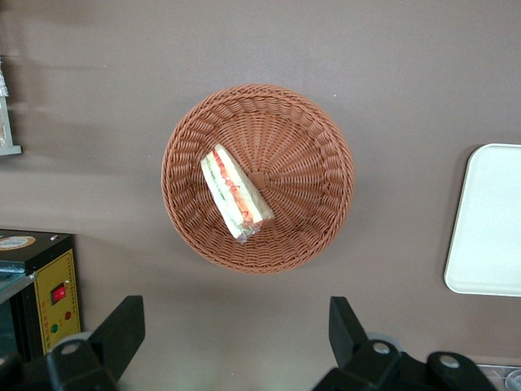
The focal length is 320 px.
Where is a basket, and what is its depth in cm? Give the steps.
Pixel: (309, 162)
Opposite edges: (161, 179), (353, 179)
Apparent size = 353 - 161 = 192 px
Actual size: about 28.9 cm
Distance = focal length * actual size / apparent size = 320 * 28.9 / 192 = 48.2 cm
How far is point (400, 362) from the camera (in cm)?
10.0
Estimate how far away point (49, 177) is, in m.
0.545
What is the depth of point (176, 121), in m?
0.515
